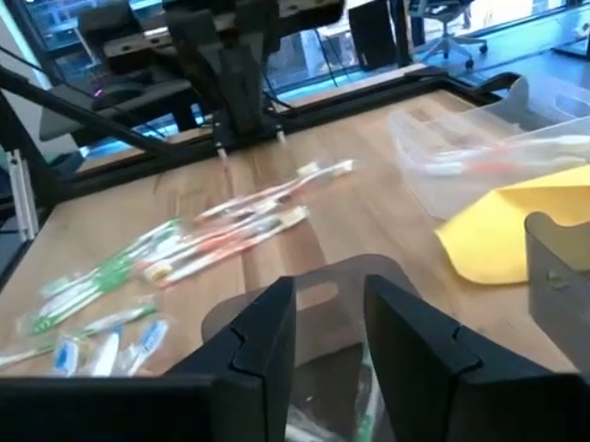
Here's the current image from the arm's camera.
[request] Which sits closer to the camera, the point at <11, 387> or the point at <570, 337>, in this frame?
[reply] Closer: the point at <11, 387>
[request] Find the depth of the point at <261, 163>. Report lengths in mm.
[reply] It's roughly 641 millimeters from the lens.
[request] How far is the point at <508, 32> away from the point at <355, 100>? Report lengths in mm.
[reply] roughly 3838 millimeters
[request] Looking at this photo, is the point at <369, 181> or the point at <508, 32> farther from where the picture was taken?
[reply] Probably the point at <508, 32>.
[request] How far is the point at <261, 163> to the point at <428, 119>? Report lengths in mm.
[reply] They're about 276 millimeters apart.
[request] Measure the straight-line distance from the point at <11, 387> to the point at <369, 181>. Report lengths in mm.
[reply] 507 millimeters
